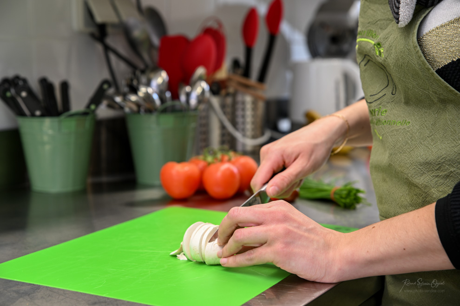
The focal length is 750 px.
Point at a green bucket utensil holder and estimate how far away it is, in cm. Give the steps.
Location: (160, 141)
Opposite edges: (135, 175), (186, 111)
Size in the image = sqrt((186 - 135)**2 + (175 - 111)**2) = 82 px
Physical size ~ 16.9 cm
Distance from the camera = focal length * physical size / size in the image = 750 * 16.9 / 82 = 154.6 cm
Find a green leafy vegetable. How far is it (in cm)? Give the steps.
Location: (332, 192)
Opposite edges: (300, 187), (368, 202)
Size in the image = sqrt((368 - 300)**2 + (202 - 187)**2) = 70 px
Physical size ~ 13.1 cm
Distance from the camera = focal length * physical size / size in the image = 750 * 13.1 / 70 = 140.4 cm
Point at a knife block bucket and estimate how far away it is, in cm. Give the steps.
Location: (57, 151)
Opposite edges: (56, 117), (57, 191)
Size in the image = sqrt((57 - 56)**2 + (191 - 117)**2) = 74 px
Physical size ~ 14.4 cm
Distance from the camera = focal length * physical size / size in the image = 750 * 14.4 / 74 = 145.9 cm
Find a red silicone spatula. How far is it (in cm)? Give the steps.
Location: (250, 37)
Opposite edges: (246, 77), (253, 7)
Size in the image = sqrt((253 - 246)**2 + (77 - 7)**2) = 70 px
Physical size ~ 18.3 cm
Distance from the camera = focal length * physical size / size in the image = 750 * 18.3 / 70 = 196.1 cm
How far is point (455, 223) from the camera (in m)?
0.96
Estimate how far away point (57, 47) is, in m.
1.55
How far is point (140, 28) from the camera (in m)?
1.64
